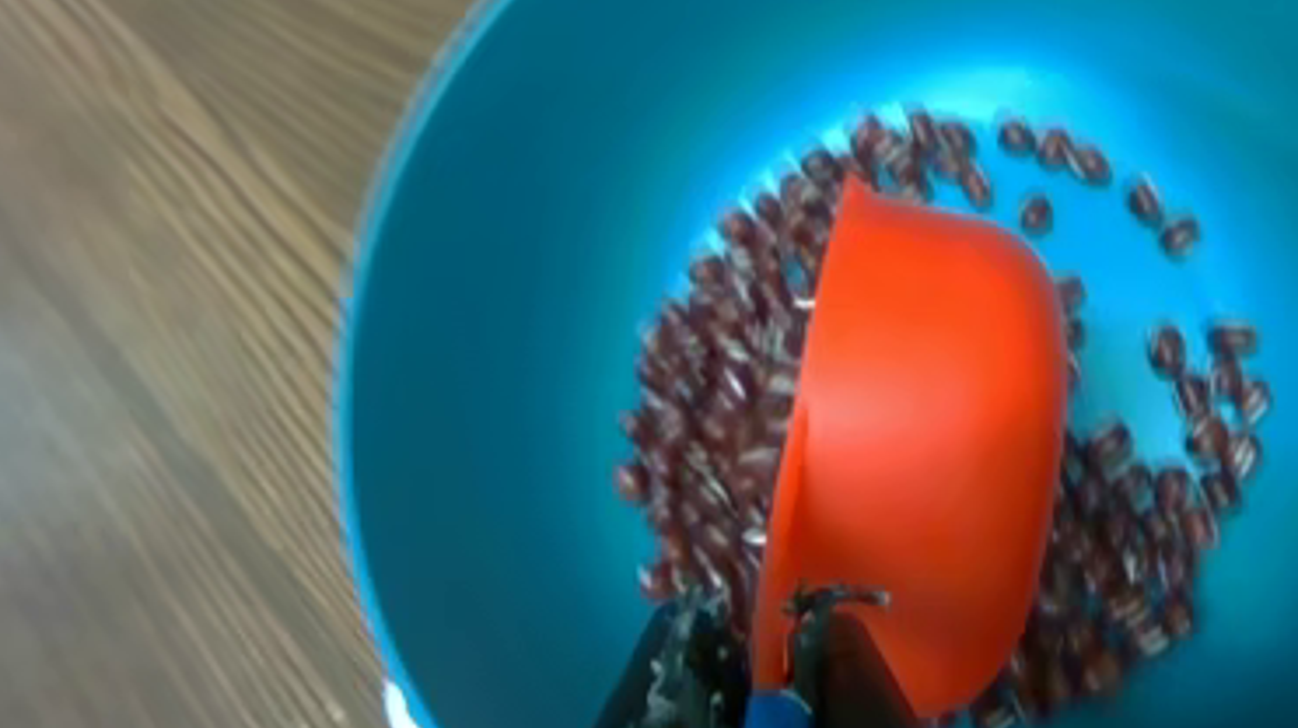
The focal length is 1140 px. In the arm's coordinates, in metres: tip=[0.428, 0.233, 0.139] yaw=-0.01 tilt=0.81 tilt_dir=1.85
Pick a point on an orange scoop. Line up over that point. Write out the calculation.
Orange scoop: at (928, 393)
Going straight down, the gripper lands at: (1007, 657)
Error right in the image ~ 0.009 m (measured in the arm's xy plane; from this camera angle, the point appears left of the landing spot)
Error up in the image ~ 0.027 m
Image right, in the arm's axes = (cos(yaw), sin(yaw)) = (cos(-0.01), sin(-0.01)) = (1.000, -0.010)
Image up, in the arm's axes = (-sin(yaw), cos(yaw)) = (0.010, 1.000)
Move = error right * image right + error up * image up = 0.009 * (1.000, -0.010) + 0.027 * (0.010, 1.000) = (0.009, 0.027) m
Target = tip + move = (0.428, 0.233) + (0.009, 0.027) = (0.437, 0.260) m
Length of the move = sqrt(0.009**2 + 0.027**2) = 0.028 m
Already lined up (within 0.02 m)? 0.028 >= 0.02, so no
